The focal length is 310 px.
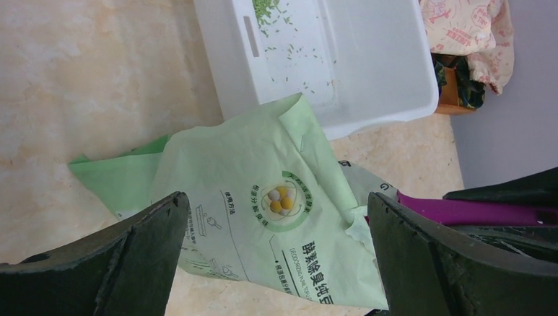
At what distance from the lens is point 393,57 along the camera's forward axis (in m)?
0.488

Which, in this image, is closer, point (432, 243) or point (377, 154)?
point (432, 243)

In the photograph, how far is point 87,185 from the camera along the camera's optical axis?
0.312 m

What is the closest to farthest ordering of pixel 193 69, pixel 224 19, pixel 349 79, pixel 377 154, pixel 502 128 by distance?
pixel 224 19 → pixel 193 69 → pixel 349 79 → pixel 377 154 → pixel 502 128

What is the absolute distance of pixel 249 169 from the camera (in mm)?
219

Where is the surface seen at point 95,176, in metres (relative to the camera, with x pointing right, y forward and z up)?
(-0.183, 0.308, -0.018)

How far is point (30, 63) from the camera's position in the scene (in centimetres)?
30.6

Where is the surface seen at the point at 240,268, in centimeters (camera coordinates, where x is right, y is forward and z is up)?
(-3.0, 24.4, -8.7)

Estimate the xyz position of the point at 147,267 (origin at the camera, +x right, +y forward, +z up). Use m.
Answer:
(-0.044, 0.103, -0.036)

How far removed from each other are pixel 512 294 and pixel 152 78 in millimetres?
390

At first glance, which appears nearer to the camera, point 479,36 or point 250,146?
point 250,146

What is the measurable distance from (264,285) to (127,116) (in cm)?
24.1

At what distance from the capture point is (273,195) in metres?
0.223

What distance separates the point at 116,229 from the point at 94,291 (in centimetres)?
2.7

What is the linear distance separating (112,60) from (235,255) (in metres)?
0.265

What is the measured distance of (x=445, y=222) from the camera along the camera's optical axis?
0.237 meters

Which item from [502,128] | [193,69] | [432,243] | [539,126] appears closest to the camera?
[432,243]

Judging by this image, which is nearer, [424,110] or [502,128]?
[424,110]

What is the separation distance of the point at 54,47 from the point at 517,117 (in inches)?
35.07

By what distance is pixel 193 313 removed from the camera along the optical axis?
367 millimetres

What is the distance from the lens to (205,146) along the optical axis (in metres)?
0.223

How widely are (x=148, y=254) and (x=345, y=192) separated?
0.492 feet

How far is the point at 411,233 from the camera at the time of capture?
101 mm
